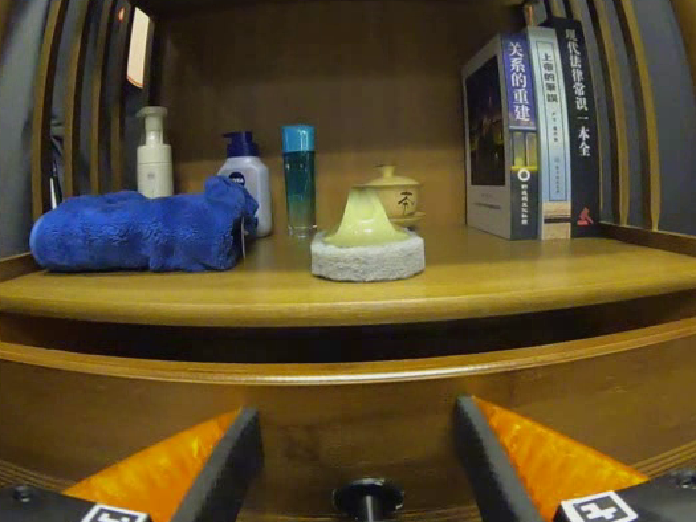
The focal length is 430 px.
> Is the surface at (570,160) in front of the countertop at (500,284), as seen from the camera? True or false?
false
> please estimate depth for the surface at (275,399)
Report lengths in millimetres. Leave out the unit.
146
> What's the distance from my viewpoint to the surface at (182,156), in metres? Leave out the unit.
0.589
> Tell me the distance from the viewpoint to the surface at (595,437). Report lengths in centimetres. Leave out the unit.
15.4
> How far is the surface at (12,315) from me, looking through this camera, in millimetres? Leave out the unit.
246
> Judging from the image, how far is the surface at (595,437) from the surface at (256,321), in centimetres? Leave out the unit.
18.8
